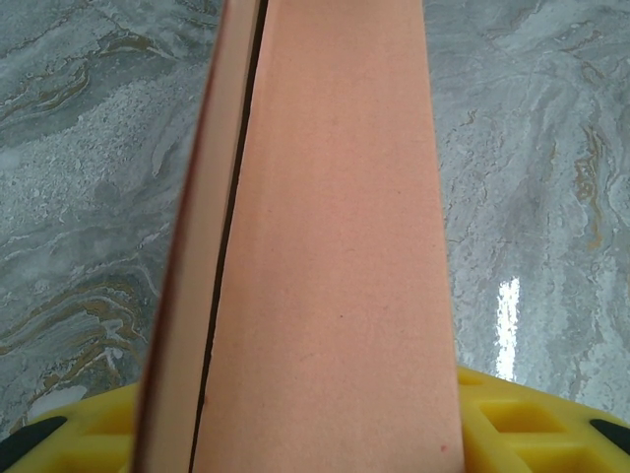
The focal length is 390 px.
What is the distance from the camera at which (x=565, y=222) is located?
190 millimetres

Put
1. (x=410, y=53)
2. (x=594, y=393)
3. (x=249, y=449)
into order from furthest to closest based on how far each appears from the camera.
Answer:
(x=594, y=393)
(x=410, y=53)
(x=249, y=449)

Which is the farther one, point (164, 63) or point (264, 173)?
point (164, 63)

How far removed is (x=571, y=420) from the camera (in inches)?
2.43

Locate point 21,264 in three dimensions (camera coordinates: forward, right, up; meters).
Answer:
(0.170, -0.133, -0.012)

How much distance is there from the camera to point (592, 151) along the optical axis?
0.208 m

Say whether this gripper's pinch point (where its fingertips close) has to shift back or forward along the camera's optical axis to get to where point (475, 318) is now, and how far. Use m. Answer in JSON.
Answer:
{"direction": "forward", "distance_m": 0.075}

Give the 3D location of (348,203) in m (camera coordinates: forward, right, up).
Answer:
(0.069, 0.005, 0.006)

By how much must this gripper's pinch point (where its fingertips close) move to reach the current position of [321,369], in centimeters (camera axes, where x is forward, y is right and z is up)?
(-3.5, -0.1, 1.5)

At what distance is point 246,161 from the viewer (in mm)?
71

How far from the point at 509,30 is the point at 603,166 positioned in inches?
4.23

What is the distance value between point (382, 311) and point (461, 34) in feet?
0.789

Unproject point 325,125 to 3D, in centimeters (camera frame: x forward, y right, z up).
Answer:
(7.5, 0.1, 2.2)

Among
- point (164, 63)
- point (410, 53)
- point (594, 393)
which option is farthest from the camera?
point (164, 63)

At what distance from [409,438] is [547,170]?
193 millimetres

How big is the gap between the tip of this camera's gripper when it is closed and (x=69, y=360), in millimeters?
121

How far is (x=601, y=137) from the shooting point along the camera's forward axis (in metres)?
0.213

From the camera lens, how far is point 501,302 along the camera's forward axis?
0.172m

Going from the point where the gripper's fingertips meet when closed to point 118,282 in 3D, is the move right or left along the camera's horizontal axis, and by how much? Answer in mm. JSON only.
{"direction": "left", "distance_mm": 90}

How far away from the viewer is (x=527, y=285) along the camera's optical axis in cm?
17.6

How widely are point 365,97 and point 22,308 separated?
0.557 feet

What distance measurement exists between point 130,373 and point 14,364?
0.047 meters

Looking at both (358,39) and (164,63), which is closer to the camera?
(358,39)

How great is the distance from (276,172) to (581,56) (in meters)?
0.259

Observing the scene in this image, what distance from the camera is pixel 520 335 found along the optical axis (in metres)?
0.166

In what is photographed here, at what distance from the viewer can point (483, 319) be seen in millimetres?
168
